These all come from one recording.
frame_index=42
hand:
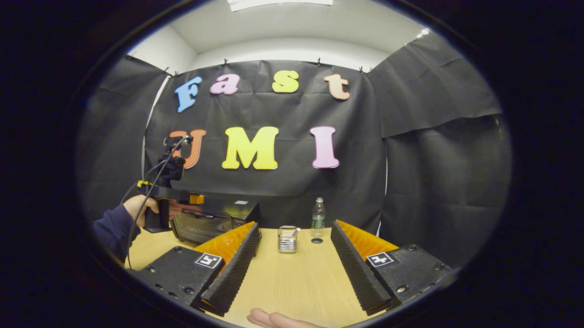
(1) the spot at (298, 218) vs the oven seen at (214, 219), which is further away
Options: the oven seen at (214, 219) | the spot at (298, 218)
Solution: the spot at (298, 218)
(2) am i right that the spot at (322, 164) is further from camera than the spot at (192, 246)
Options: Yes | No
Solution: Yes
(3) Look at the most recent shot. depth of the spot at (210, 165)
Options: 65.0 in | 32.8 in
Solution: 32.8 in
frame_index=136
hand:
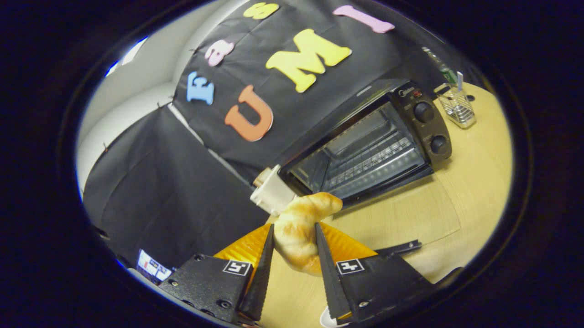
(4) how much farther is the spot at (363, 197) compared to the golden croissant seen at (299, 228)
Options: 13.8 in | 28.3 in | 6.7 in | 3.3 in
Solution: 6.7 in
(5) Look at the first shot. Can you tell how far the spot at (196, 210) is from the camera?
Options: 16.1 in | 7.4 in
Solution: 16.1 in
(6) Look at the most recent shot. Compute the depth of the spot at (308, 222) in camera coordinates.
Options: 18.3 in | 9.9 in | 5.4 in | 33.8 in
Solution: 5.4 in
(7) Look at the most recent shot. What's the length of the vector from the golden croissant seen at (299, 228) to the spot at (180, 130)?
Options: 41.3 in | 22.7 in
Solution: 41.3 in
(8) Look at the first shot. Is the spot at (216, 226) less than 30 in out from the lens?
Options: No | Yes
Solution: Yes
